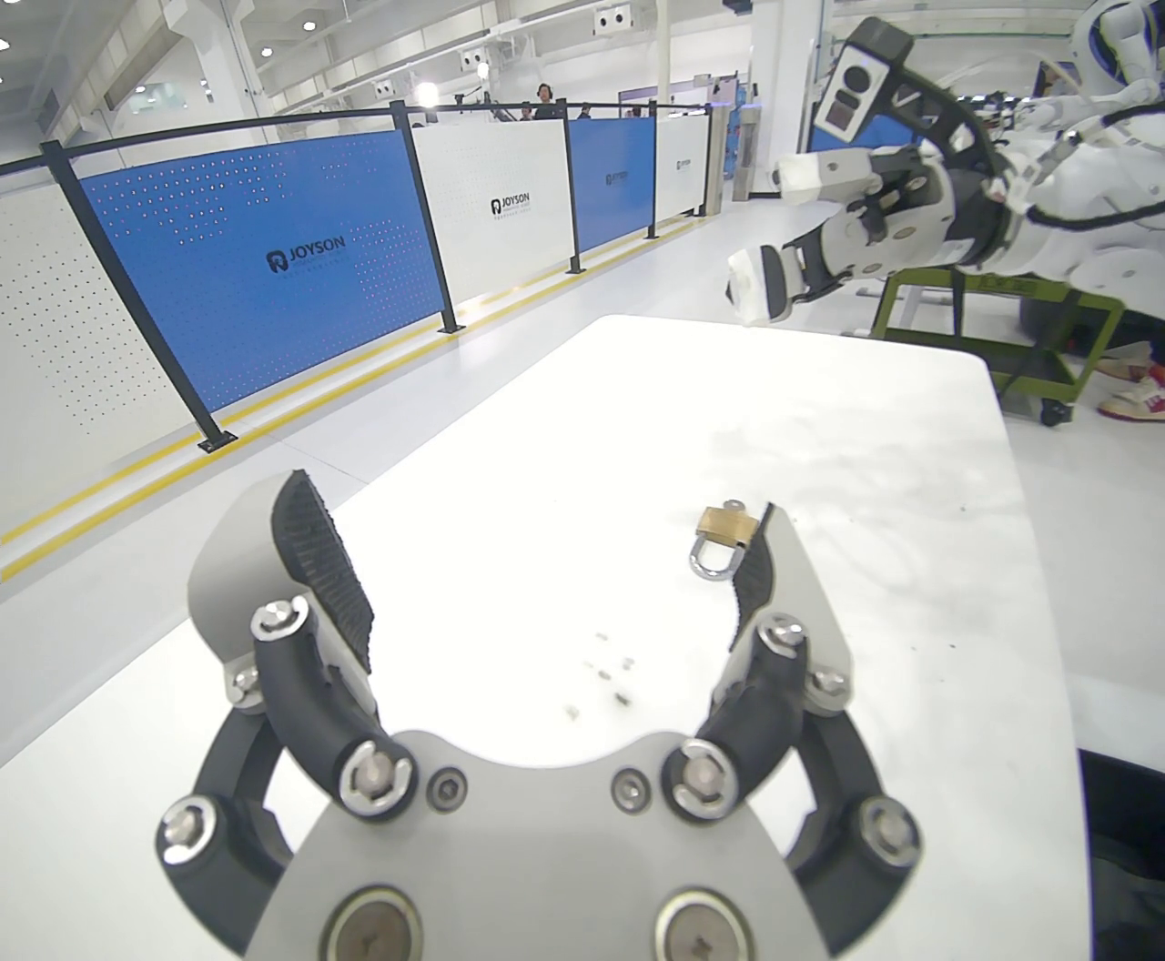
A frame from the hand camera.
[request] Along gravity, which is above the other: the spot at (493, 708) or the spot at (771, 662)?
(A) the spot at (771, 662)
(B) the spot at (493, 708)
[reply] A
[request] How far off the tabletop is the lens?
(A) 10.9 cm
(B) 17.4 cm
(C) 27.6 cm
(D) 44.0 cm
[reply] C
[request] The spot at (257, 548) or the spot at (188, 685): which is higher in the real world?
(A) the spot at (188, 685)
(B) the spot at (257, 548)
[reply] B
